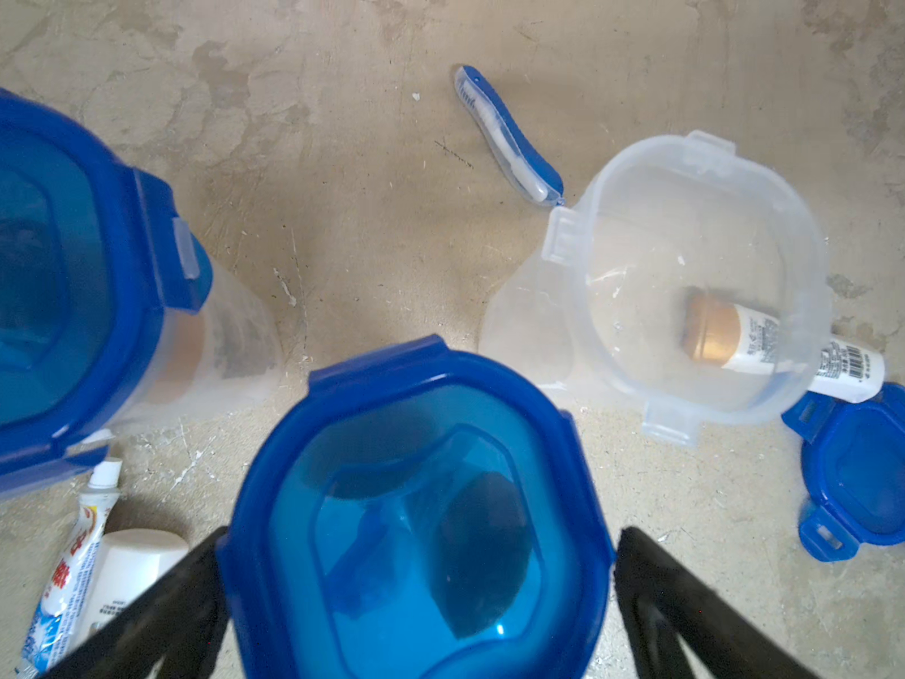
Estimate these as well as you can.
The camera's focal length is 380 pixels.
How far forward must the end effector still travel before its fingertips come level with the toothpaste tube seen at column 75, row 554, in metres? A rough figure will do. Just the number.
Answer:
0.06
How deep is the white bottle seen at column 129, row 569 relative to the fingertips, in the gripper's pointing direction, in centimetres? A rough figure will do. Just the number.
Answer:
6
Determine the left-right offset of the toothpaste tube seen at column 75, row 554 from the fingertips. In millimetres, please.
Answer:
left: 176
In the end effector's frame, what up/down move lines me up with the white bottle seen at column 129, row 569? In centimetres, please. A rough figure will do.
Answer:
down: 9
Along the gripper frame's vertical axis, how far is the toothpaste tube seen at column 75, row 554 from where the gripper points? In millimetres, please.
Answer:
down: 89
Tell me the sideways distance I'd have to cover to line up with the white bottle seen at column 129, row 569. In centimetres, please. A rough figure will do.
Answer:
left: 15
